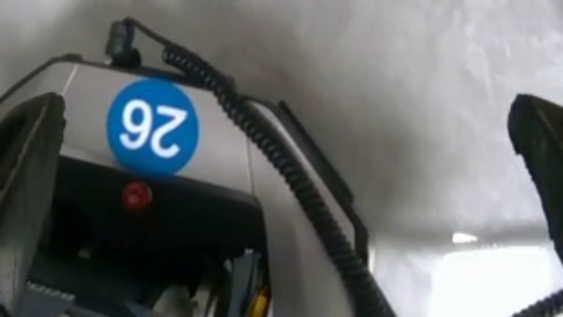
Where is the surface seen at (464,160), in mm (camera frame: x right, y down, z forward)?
(242, 2, 815)

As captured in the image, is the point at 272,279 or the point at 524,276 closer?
the point at 272,279

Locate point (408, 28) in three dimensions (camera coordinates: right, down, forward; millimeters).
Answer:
(166, -173, 794)

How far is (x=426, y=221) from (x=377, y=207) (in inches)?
2.69

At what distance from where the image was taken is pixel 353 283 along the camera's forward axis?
59.4 centimetres

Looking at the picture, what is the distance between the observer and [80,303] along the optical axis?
0.413 meters

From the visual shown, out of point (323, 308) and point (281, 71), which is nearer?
point (323, 308)

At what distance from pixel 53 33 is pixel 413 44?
54.0 centimetres

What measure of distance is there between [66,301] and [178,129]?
220 mm

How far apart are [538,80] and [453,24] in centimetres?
12.7

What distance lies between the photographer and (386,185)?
33.23 inches

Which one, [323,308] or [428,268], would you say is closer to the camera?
[323,308]

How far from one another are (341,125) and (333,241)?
28.6 centimetres

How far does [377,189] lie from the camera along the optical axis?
848 millimetres

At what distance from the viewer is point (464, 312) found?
0.860m

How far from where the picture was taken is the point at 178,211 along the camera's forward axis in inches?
23.31

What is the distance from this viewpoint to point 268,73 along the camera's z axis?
2.756 feet

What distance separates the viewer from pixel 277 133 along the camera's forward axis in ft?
1.871

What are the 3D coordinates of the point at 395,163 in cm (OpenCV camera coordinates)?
(15.5, 0.7, 83.4)

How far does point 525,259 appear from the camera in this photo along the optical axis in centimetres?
82.7

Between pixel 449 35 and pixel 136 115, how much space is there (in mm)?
429
